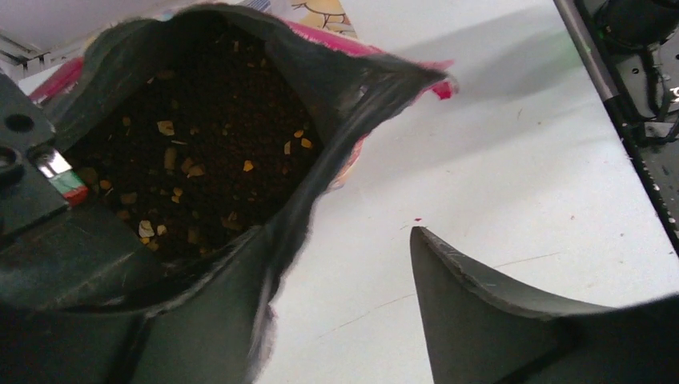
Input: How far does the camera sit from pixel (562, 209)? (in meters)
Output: 0.342 meters
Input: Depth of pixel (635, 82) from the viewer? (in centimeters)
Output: 34.3 centimeters
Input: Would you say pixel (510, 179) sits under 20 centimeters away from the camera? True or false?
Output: False
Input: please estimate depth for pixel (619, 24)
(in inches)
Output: 13.3 inches
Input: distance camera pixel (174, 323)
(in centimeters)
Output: 6.2 centimeters
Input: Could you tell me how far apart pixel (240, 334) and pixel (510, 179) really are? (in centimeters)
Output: 33.1 centimeters
